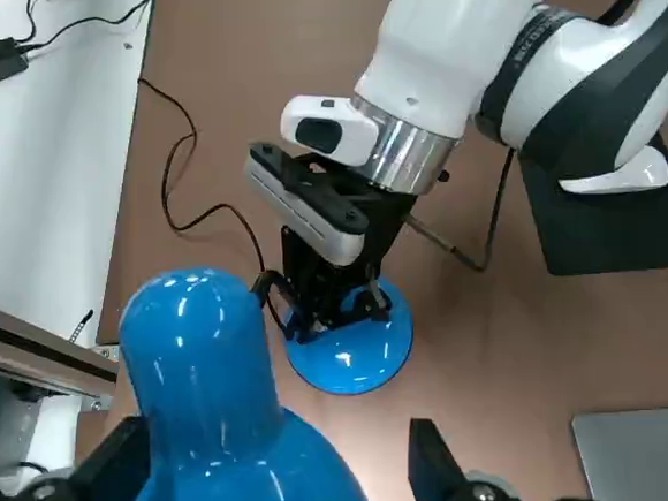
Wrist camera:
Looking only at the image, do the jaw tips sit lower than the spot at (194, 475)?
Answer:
No.
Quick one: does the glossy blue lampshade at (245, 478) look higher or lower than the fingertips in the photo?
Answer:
Lower.
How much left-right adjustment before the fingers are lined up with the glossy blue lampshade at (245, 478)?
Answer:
Left 0.5 inches.
